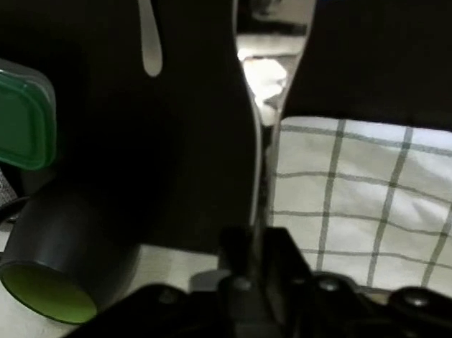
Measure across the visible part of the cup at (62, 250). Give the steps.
Actual size ~ 12.1 cm
Endpoints: (5, 288), (129, 207)
Apparent size = sqrt((129 - 5)**2 + (288 - 207)**2) = 148 px
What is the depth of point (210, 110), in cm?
36.5
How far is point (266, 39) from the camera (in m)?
0.149
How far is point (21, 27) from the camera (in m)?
0.366
